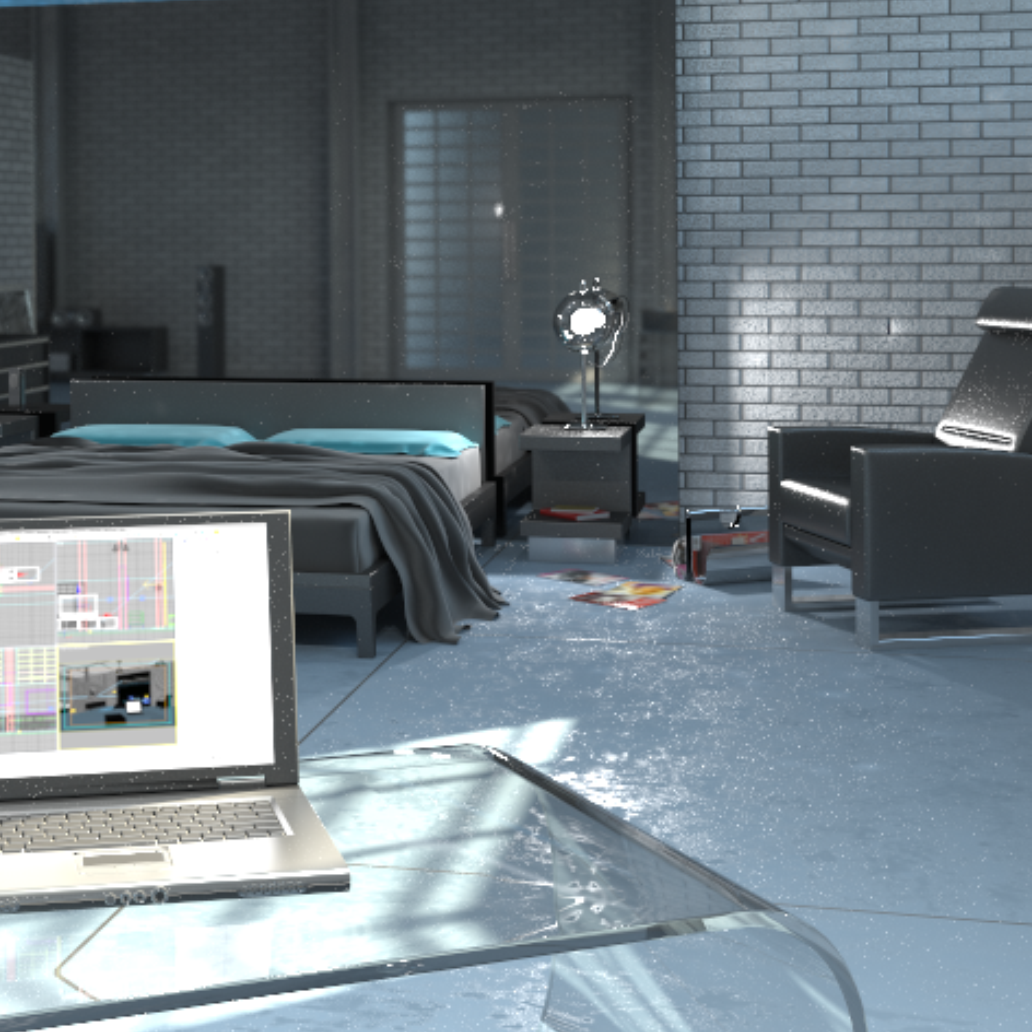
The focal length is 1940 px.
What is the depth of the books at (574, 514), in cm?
775.2
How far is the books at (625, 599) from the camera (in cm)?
680.3
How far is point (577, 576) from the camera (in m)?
7.255
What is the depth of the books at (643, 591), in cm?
696.9
